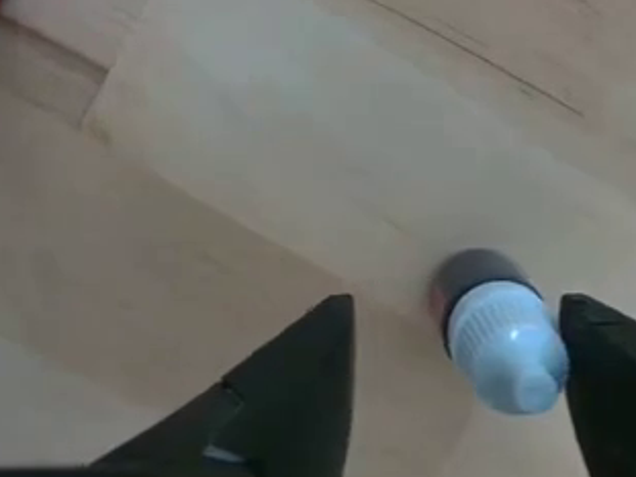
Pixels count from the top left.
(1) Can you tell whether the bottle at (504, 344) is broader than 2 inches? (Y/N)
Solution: N
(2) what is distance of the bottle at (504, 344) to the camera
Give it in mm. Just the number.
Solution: 103
